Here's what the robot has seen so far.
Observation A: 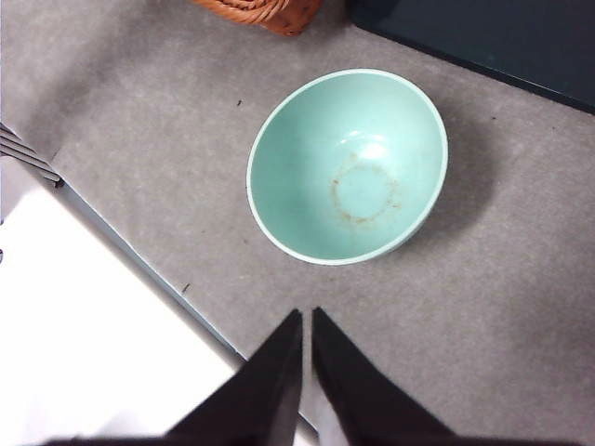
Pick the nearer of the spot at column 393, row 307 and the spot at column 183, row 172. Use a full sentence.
Of the spot at column 393, row 307 and the spot at column 183, row 172, the shallower in depth is the spot at column 393, row 307.
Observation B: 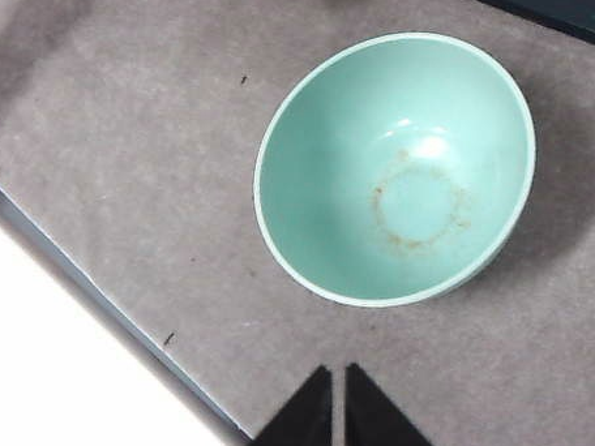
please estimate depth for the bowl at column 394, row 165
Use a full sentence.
Measured from the camera, the bowl at column 394, row 165 is 29.2 cm away.
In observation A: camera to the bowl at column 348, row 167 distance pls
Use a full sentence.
The photo places the bowl at column 348, row 167 at a depth of 29.1 cm.
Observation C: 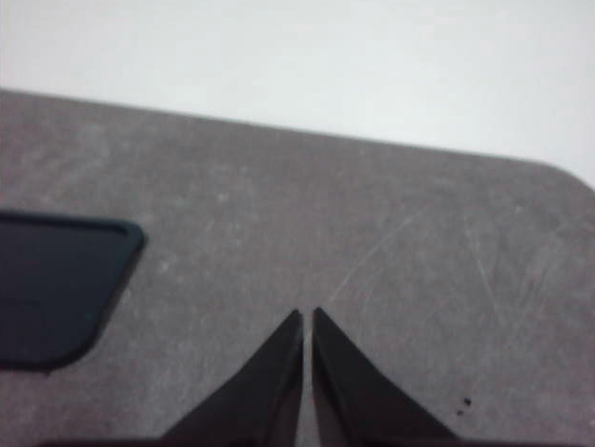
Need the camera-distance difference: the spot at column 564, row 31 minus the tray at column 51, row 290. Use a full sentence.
From the camera, the spot at column 564, row 31 is more distant than the tray at column 51, row 290 by 31.3 cm.
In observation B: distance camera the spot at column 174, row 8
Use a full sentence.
The distance from the camera to the spot at column 174, row 8 is 40.0 cm.
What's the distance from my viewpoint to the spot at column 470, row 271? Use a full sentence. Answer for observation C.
The camera sees the spot at column 470, row 271 at a depth of 40.9 cm.
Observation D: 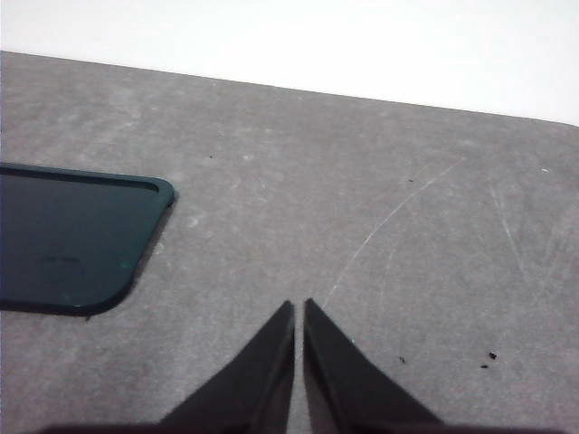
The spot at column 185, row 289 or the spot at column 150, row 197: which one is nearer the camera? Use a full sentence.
In this photo, of the spot at column 185, row 289 and the spot at column 150, row 197, the one closer to the camera is the spot at column 185, row 289.
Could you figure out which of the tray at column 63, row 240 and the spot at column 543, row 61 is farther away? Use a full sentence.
Comparing how far the tray at column 63, row 240 and the spot at column 543, row 61 are from the camera, the farther is the spot at column 543, row 61.
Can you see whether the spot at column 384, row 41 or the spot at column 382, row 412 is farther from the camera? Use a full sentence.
Of the spot at column 384, row 41 and the spot at column 382, row 412, the one with the larger depth is the spot at column 384, row 41.
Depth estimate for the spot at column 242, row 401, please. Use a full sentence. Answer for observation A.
In camera coordinates, the spot at column 242, row 401 has a depth of 7.5 cm.
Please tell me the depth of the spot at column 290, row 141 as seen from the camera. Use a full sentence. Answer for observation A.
The estimated depth of the spot at column 290, row 141 from the camera is 27.8 cm.
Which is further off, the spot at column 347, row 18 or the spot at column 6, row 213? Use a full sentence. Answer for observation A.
Seen from the camera, of the spot at column 347, row 18 and the spot at column 6, row 213 the further one is the spot at column 6, row 213.
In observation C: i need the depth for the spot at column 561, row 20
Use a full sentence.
The distance between the lens and the spot at column 561, row 20 is 60.9 cm.
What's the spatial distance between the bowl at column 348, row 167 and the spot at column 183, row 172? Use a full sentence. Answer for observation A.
The distance separating the bowl at column 348, row 167 and the spot at column 183, row 172 is roughly 14.7 cm.
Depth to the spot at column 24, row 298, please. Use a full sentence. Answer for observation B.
The estimated depth of the spot at column 24, row 298 from the camera is 38.0 cm.
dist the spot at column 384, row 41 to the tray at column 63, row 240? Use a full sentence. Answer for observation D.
Taking depth into account, the spot at column 384, row 41 and the tray at column 63, row 240 are 52.4 cm apart.
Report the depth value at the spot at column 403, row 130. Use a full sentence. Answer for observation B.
The camera is separated from the spot at column 403, row 130 by 28.6 cm.
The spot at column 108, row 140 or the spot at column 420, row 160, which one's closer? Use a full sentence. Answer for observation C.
Of the spot at column 420, row 160 and the spot at column 108, row 140, the camera is closer to the spot at column 108, row 140.
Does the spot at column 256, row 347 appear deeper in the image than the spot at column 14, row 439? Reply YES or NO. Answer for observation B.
NO
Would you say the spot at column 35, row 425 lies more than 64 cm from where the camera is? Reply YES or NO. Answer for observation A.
NO
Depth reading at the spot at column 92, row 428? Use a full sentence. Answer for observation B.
Relative to the camera, the spot at column 92, row 428 sits at a depth of 32.9 cm.
